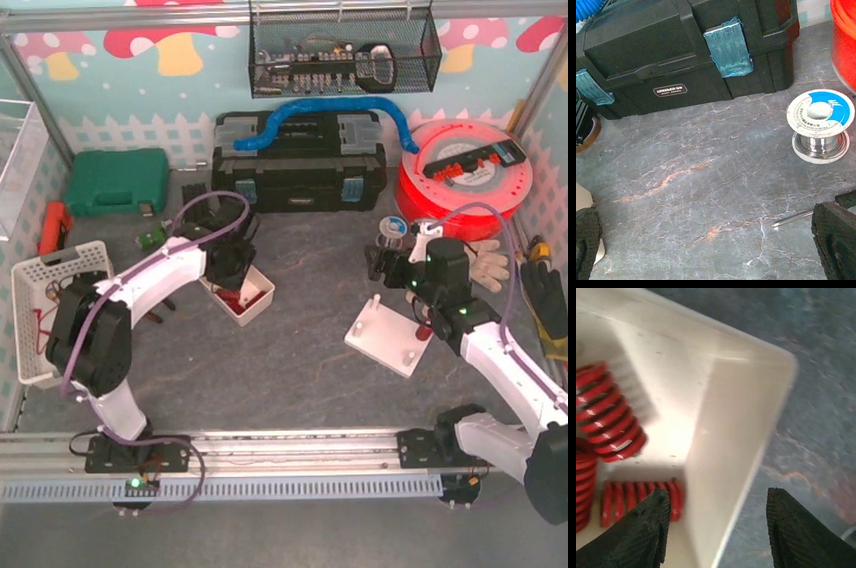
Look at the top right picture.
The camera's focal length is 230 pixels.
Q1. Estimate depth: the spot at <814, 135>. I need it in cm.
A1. 23.7

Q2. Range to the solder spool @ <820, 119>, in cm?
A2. 24.4

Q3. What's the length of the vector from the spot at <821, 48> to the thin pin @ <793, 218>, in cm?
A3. 28.0

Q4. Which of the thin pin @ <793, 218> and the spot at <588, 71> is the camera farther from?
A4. spot at <588, 71>

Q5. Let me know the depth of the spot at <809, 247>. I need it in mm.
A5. 238

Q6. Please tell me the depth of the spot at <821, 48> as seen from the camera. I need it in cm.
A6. 37.9

